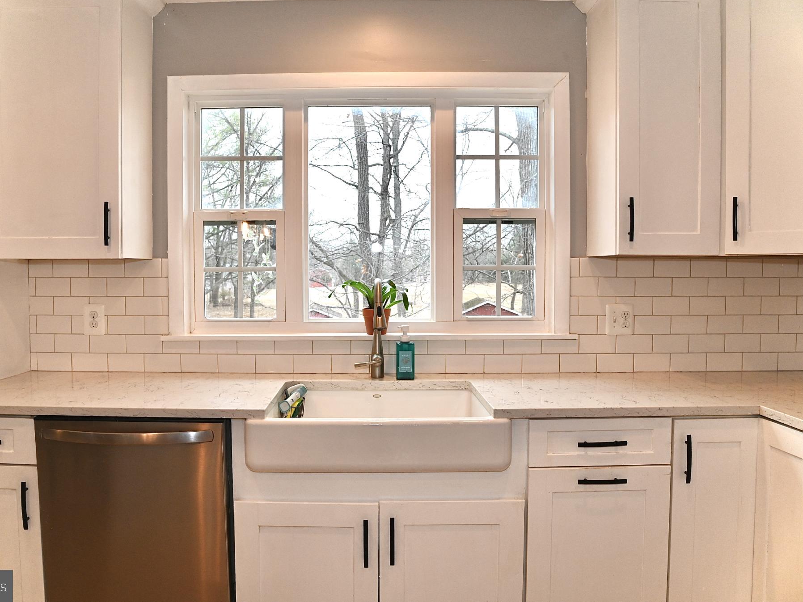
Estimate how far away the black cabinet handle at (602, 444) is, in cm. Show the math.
Edge pixels: (577, 444), (627, 443)
Actual span ≈ 14.8 cm
Apparent span = √((627 - 577)² + (444 - 443)²) = 50 px
Focal length ≈ 610 px
Depth = focal length · actual span / apparent span = 610 · 14.8 / 50 = 180.6 cm
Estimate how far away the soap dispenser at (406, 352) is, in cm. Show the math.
Edge pixels: (405, 324), (405, 379)
Actual span ≈ 21.2 cm
Apparent span = 379 - 324 = 55 px
Depth = focal length · actual span / apparent span = 610 · 21.2 / 55 = 235.1 cm
